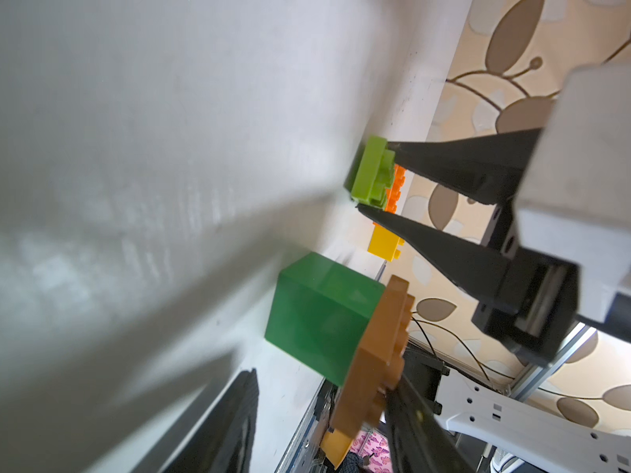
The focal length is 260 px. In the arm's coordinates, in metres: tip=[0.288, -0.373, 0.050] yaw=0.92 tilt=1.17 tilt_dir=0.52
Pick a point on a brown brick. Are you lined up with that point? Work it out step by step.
Brown brick: pixel (375, 359)
Where the gripper would land if it went straight down: (251, 346)
Offset right in the picture ≈ 0.005 m
Offset up in the picture ≈ 0.028 m (measured in the arm's xy plane; from this camera angle, the point appears below the landing spot)
Picture right, in the arm's axes = (cos(yaw), sin(yaw)) = (cos(0.92), sin(0.92)) = (0.606, 0.796)
Picture up, in the arm's axes = (-sin(yaw), cos(yaw)) = (-0.796, 0.606)
Move = offset right × picture right + offset up × picture up = 0.005 × (0.606, 0.796) + 0.028 × (-0.796, 0.606) = (-0.019, 0.021) m
New position = tip + move = (0.288, -0.373) + (-0.019, 0.021) = (0.269, -0.352) m
Length of the move = √((-0.019)² + 0.021²) = 0.028 m
Lined up (within 0.02 m)? 0.028 ≥ 0.02, so no
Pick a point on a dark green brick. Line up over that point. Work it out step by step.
Dark green brick: pixel (322, 316)
Where the gripper would land if it went straight down: (251, 346)
Offset right in the picture ≈ 0.018 m
Offset up in the picture ≈ 0.010 m
Picture right, in the arm's axes = (cos(yaw), sin(yaw)) = (cos(0.92), sin(0.92)) = (0.606, 0.796)
Picture up, in the arm's axes = (-sin(yaw), cos(yaw)) = (-0.796, 0.606)
Move = offset right × picture right + offset up × picture up = 0.018 × (0.606, 0.796) + 0.010 × (-0.796, 0.606) = (0.003, 0.020) m
New position = tip + move = (0.288, -0.373) + (0.003, 0.020) = (0.291, -0.353) m
Length of the move = √(0.003² + 0.020²) = 0.02022 m
Lined up to begin with (within 0.02 m)? 0.02022 ≥ 0.02, so no
